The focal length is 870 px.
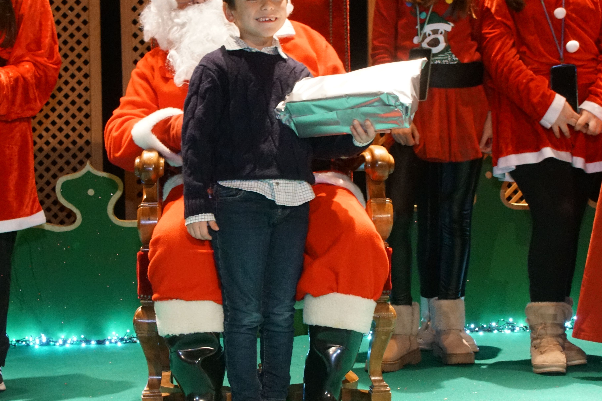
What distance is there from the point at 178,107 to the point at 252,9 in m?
0.57

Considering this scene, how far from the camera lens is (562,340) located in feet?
11.1

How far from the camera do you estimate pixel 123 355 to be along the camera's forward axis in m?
3.70

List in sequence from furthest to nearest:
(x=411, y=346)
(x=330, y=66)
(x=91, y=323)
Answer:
(x=91, y=323) > (x=411, y=346) > (x=330, y=66)

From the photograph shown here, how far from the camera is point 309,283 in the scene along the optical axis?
2.41 metres

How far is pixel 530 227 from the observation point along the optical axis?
4.22 meters

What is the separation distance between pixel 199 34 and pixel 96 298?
5.68 ft

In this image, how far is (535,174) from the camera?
3.37 metres

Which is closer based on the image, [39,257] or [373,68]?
[373,68]

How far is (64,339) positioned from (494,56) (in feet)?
7.49

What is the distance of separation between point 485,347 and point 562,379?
0.66 metres

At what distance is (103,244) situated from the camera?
404cm

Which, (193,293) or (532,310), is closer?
(193,293)

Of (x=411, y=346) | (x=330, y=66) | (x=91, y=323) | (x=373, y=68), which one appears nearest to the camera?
(x=373, y=68)

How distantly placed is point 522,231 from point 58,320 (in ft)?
7.33

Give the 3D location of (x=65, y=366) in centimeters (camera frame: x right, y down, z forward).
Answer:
(-95, 68, 347)

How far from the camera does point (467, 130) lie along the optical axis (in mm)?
3404

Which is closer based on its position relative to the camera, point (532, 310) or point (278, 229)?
point (278, 229)

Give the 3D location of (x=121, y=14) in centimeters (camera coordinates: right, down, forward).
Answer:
(-87, -90, 419)

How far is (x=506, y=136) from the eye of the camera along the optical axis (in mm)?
3415

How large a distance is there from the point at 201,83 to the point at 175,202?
0.40 meters

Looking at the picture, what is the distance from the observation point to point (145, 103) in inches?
111

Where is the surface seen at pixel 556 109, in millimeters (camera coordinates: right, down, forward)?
(929, -331, 3252)
